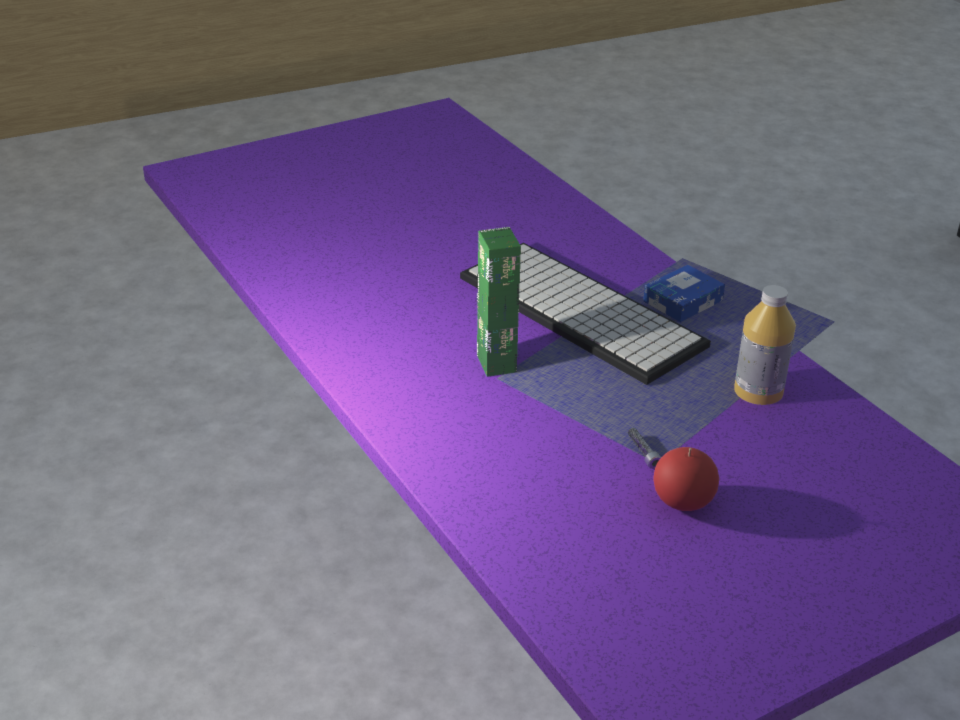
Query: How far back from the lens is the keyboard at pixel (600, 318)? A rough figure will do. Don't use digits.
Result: one hundred seventy-six centimetres
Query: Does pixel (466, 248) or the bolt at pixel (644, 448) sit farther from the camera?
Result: pixel (466, 248)
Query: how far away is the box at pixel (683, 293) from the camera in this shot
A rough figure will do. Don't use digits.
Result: one hundred seventy-nine centimetres
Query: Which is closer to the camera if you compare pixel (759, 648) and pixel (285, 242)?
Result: pixel (759, 648)
